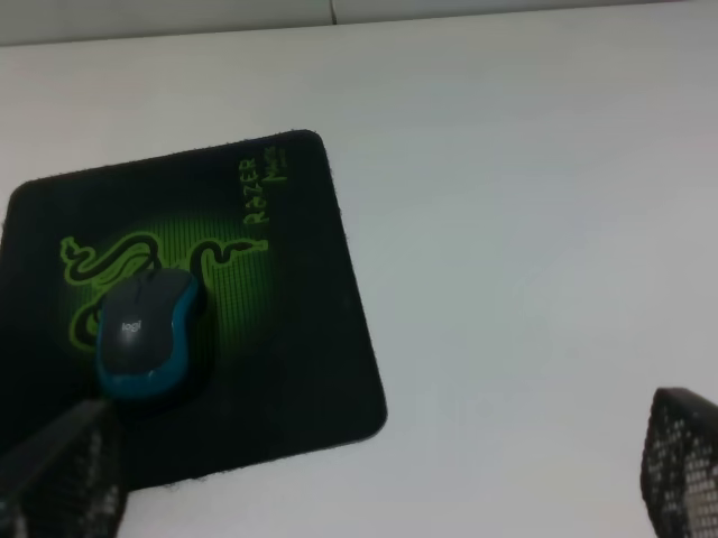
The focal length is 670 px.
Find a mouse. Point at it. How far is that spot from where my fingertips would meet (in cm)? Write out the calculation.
Where the fingertips would meet: at (383, 447), depth ≈ 12.0 cm
Mouse: at (146, 335), depth ≈ 39.3 cm
Forward = object depth - fingertip depth = 39.3 - 12.0 = 27.3 cm
Right of the fingertips ≈ -12.7 cm
Down from the fingertips ≈ 0.5 cm
Straight-line distance = sqrt(forward^2 + right^2 + down^2) = sqrt(27.3^2 + (-12.7)^2 + 0.5^2) = 30.1 cm
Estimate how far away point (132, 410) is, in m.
0.404
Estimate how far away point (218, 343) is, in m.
0.428
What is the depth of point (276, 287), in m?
0.451
